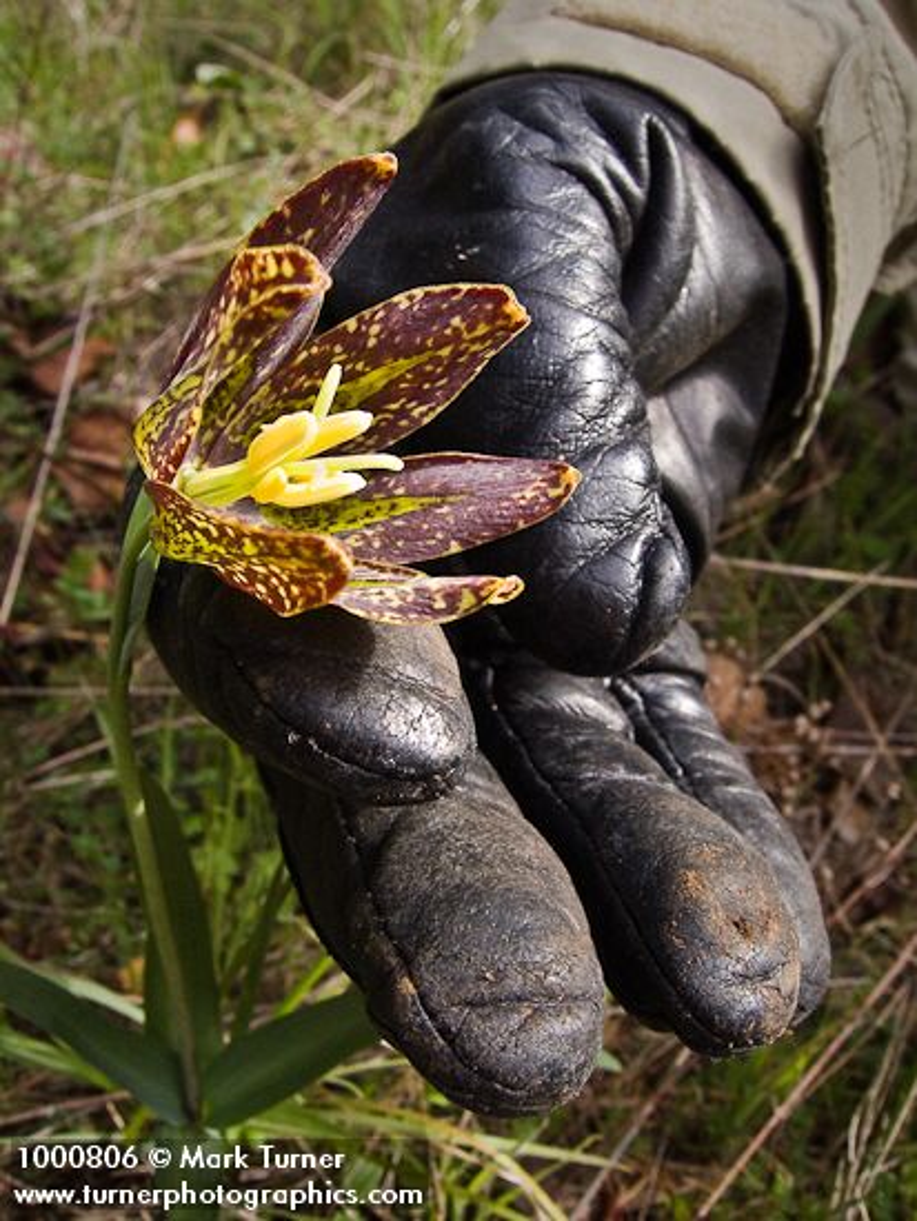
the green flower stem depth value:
33.5 cm
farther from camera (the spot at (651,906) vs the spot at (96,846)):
the spot at (96,846)
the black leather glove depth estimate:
32.7 cm
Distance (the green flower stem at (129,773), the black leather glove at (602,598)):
7.8 cm
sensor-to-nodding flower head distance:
31.0 cm
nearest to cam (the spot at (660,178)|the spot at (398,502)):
the spot at (398,502)
